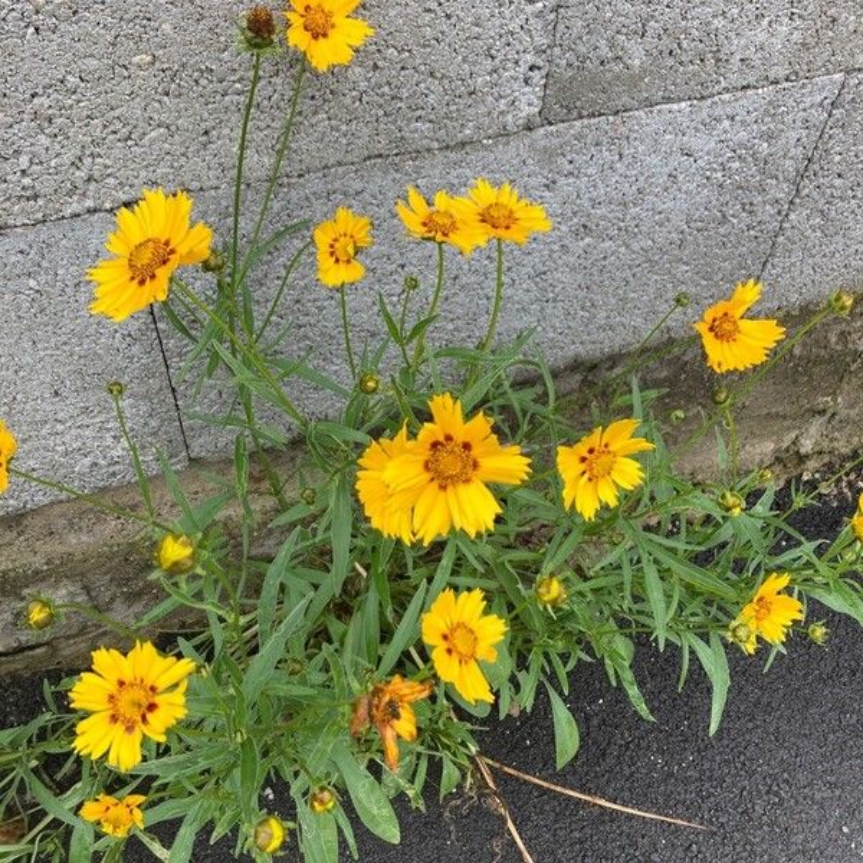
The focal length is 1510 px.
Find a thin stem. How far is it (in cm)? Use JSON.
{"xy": [347, 331], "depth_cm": 72.6}
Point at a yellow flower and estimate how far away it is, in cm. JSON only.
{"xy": [452, 473], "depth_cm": 62.3}
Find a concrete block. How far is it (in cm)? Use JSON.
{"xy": [600, 232], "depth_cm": 81.4}
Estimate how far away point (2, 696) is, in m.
0.886
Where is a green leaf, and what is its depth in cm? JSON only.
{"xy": [367, 797], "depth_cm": 69.2}
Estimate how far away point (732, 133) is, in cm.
78.7
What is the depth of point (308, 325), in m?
0.792
